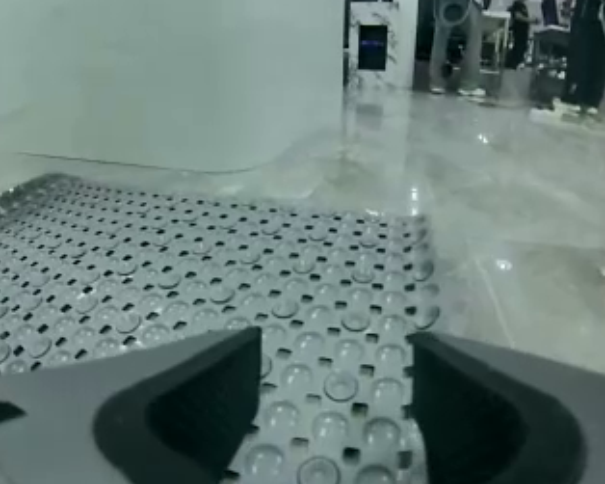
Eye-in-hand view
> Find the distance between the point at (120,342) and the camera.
0.205 metres
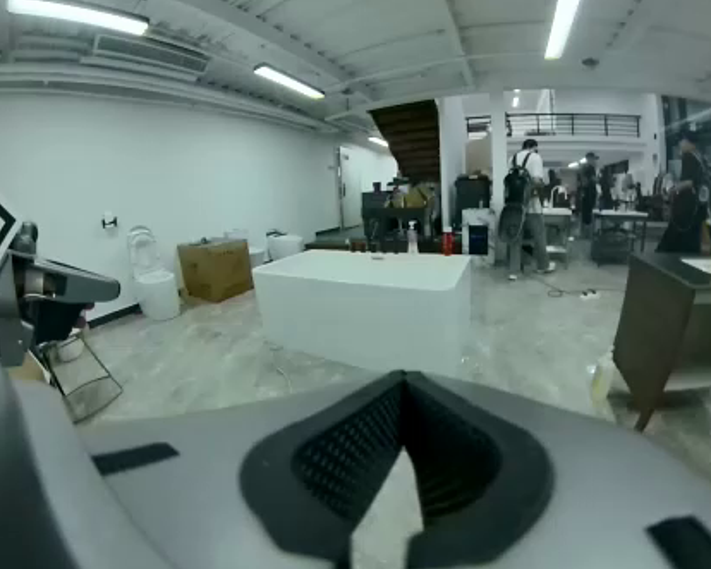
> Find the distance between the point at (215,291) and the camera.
2.855 metres
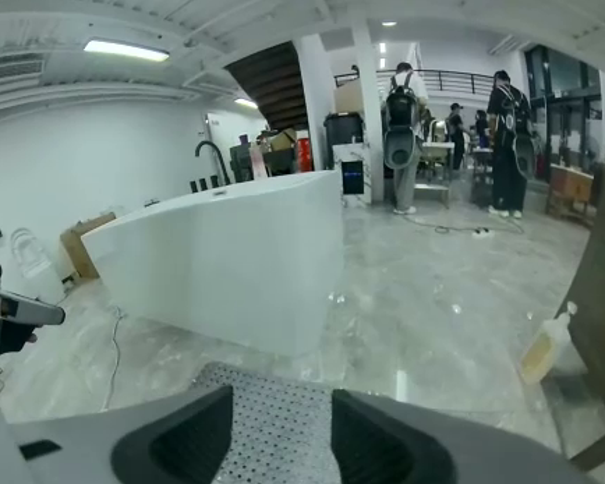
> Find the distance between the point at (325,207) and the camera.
0.787 metres
